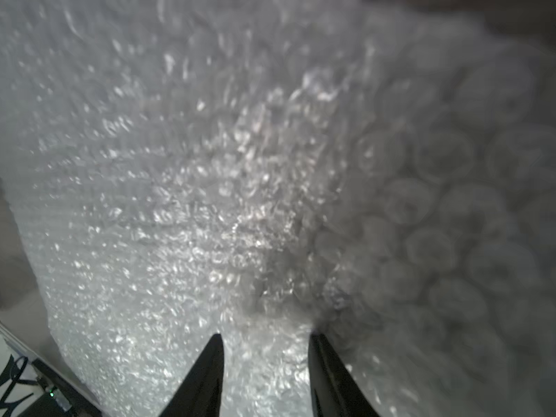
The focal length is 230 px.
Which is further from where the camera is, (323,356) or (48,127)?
(48,127)

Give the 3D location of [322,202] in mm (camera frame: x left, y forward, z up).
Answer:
(-14, 72, 2)

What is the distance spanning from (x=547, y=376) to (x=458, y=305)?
0.025 meters

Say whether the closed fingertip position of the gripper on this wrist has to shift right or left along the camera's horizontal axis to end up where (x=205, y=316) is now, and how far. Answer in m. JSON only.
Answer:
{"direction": "left", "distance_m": 0.037}

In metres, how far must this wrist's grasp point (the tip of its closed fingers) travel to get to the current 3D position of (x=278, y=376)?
0.027

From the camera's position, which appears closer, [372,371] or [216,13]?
[216,13]

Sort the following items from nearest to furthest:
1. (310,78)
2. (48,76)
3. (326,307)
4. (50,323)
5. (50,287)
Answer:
1. (310,78)
2. (326,307)
3. (48,76)
4. (50,287)
5. (50,323)

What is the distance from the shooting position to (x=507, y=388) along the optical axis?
67mm

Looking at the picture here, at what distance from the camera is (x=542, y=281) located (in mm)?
54

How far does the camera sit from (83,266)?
16.3 cm

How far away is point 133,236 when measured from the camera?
0.123 metres

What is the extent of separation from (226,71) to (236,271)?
7.0cm

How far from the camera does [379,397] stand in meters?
0.088

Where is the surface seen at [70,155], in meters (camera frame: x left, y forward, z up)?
(0.109, 0.121, 0.026)

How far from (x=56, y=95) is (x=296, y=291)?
137mm

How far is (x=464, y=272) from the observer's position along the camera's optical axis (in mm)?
61

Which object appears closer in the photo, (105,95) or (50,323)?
(105,95)

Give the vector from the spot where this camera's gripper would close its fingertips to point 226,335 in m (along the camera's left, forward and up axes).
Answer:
(0.026, 0.023, -0.009)

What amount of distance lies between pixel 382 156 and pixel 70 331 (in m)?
0.326

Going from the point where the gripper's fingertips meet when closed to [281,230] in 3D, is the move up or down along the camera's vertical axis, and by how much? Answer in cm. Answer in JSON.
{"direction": "up", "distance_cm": 4.4}

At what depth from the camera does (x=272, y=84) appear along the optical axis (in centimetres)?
6.5

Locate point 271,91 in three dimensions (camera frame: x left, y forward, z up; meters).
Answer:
(0.002, 0.066, 0.030)

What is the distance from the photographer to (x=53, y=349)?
32.9cm

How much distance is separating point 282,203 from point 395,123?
39 mm

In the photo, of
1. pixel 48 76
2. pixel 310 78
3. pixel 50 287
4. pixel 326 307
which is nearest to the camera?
pixel 310 78

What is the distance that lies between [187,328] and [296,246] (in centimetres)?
9.2

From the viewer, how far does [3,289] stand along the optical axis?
0.337 meters
